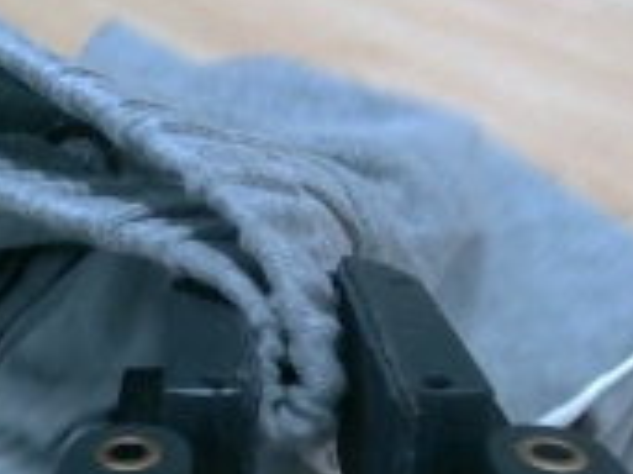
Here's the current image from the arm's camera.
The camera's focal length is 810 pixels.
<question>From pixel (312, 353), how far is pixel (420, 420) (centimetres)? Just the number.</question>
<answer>2.2</answer>
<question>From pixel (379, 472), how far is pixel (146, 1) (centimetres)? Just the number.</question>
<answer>29.3</answer>
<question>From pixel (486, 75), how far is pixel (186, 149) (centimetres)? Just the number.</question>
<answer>21.9</answer>
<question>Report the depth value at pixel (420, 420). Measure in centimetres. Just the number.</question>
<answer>7.5</answer>
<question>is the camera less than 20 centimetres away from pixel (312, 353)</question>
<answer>Yes</answer>
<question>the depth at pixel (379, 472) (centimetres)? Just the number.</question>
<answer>8.2</answer>
